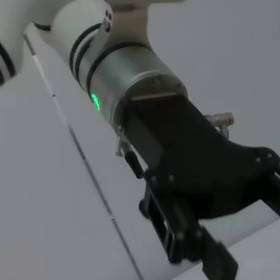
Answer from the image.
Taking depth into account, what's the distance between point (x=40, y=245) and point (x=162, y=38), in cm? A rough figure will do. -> about 34 cm
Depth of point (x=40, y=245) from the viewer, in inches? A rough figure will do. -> about 35 in
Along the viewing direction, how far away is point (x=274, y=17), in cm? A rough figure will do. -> about 93 cm
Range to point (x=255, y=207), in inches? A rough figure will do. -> about 37 in
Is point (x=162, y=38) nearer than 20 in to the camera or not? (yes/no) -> no
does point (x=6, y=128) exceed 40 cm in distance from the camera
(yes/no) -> yes
